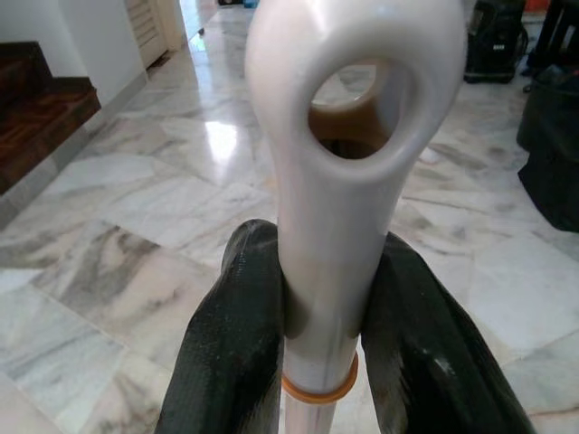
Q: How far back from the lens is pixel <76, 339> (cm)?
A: ~93.7 centimetres
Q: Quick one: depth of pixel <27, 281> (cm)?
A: ~109.4 centimetres
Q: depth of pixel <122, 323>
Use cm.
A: ~96.3 centimetres
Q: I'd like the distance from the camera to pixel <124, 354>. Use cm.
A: ~89.8 centimetres
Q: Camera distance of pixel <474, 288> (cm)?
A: ~96.6 centimetres
